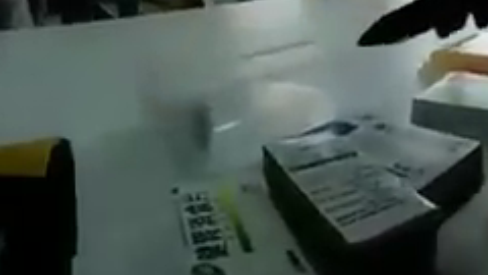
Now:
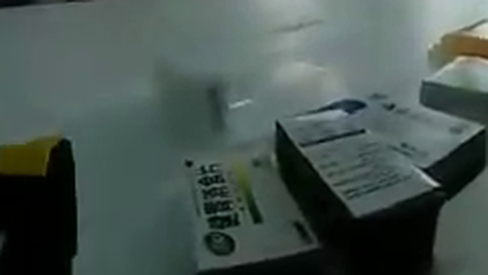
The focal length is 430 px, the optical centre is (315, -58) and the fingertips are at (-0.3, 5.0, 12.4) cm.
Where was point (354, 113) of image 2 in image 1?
[345, 135]
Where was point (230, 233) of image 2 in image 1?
[220, 264]
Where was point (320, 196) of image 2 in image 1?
[312, 223]
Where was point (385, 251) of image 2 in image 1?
out of view
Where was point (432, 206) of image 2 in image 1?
[430, 228]
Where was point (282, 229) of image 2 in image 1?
[275, 258]
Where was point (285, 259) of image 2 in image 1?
out of view
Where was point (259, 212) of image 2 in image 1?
[249, 241]
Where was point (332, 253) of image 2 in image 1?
out of view
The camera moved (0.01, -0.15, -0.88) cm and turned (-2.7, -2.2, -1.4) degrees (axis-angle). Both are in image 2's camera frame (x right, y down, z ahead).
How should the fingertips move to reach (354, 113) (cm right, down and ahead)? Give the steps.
In image 1: (345, 135)
Lens distortion: too large to triangulate
Depth: about 33.4 cm
Right of the camera: about 3.2 cm
Down from the camera: about 14.1 cm
Offset = (right, down, depth) - fingertips = (3.2, 14.1, 33.4) - (-0.3, 5.0, 12.4) = (3.5, 9.1, 21.0) cm
Between the fingers? no
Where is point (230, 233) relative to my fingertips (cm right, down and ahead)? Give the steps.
In image 1: (220, 264)
Lens distortion: too large to triangulate
Depth: about 18.3 cm
Right of the camera: about -4.4 cm
Down from the camera: about 15.1 cm
Offset = (right, down, depth) - fingertips = (-4.4, 15.1, 18.3) - (-0.3, 5.0, 12.4) = (-4.1, 10.1, 5.9) cm
Between the fingers? no
